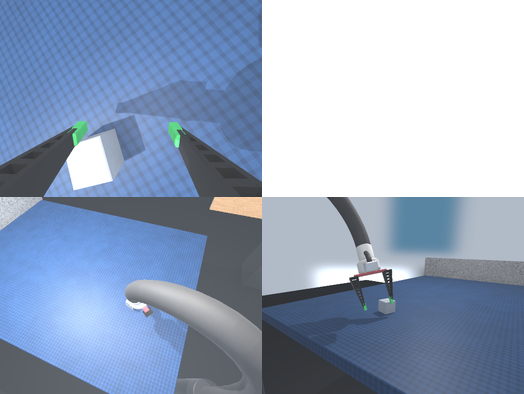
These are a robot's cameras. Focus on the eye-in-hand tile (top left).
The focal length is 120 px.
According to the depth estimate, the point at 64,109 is sixteen centimetres from the camera.
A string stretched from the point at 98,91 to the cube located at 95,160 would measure eight centimetres.
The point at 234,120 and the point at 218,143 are three centimetres apart.
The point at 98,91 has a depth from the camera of fifteen centimetres.
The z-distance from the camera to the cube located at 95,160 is ten centimetres.
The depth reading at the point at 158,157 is thirteen centimetres.
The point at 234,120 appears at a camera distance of twelve centimetres.
